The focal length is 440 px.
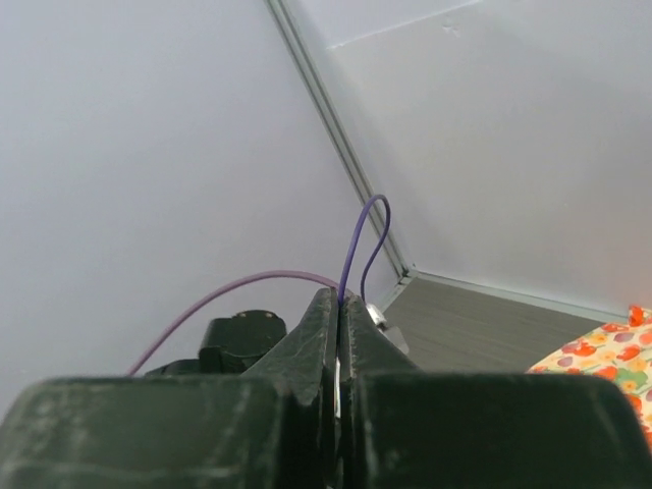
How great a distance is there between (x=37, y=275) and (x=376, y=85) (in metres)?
0.683

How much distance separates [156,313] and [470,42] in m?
0.719

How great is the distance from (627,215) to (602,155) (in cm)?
10.9

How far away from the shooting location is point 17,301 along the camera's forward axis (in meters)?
0.709

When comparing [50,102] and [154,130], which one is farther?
[154,130]

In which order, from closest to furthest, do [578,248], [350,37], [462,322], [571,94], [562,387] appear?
[562,387] < [571,94] < [578,248] < [350,37] < [462,322]

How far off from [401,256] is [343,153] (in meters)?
0.328

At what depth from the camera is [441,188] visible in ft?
3.017

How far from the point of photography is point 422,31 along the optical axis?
2.376ft

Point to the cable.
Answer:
(356, 236)

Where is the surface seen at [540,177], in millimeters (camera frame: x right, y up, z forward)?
(366, 114, 731)

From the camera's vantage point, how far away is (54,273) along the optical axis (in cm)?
73.4

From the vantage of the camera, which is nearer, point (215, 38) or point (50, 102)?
point (50, 102)

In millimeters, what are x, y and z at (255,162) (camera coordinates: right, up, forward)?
(-145, 169, 922)

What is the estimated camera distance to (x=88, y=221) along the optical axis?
0.752 meters

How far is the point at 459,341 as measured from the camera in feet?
2.950

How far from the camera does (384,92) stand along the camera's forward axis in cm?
86.4

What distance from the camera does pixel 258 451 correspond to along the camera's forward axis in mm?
34
